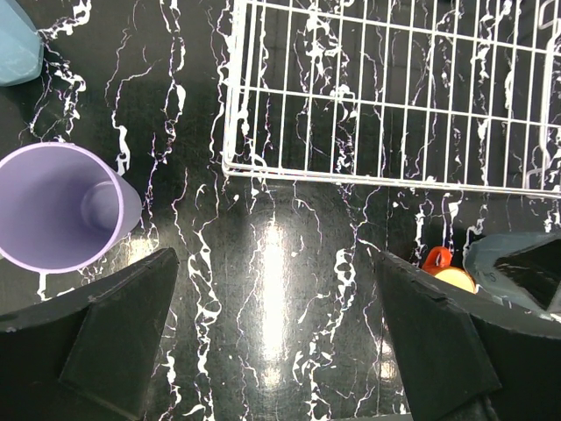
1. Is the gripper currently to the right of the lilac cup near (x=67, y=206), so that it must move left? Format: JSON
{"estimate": true}
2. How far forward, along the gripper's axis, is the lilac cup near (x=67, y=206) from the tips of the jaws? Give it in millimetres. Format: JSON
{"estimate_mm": 128}
